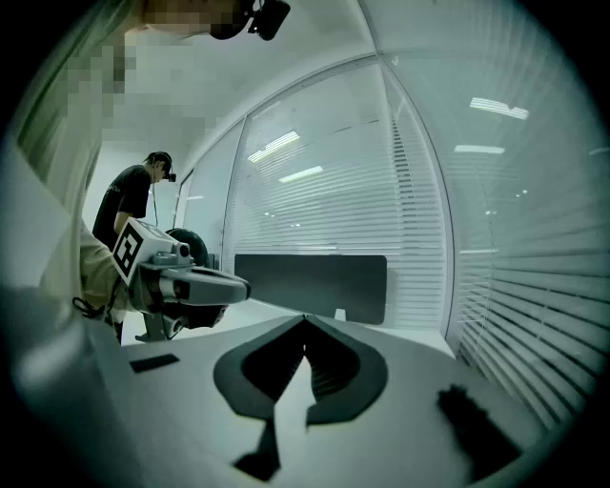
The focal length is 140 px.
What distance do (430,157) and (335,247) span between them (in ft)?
1.902

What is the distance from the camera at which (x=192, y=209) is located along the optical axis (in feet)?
4.946

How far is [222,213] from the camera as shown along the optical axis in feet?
3.557

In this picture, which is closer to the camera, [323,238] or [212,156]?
[323,238]

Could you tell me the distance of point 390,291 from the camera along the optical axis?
488mm

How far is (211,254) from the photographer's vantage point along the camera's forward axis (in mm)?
1136

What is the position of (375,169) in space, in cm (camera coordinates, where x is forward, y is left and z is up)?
(55.2, -30.1, 32.0)

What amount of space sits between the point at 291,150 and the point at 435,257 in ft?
2.997

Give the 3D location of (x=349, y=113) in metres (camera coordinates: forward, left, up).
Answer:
(0.620, -0.240, 0.711)

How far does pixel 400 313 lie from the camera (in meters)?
0.458

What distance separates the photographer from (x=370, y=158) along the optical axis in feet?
1.848

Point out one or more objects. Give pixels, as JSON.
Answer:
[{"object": "person", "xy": [129, 206]}]

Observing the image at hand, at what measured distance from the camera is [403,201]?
1.619ft

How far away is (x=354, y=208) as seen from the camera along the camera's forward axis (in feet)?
1.920

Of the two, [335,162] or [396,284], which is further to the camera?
[335,162]

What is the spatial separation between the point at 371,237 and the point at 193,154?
8.492 feet

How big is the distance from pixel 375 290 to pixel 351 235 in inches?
9.23

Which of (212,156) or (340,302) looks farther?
(212,156)
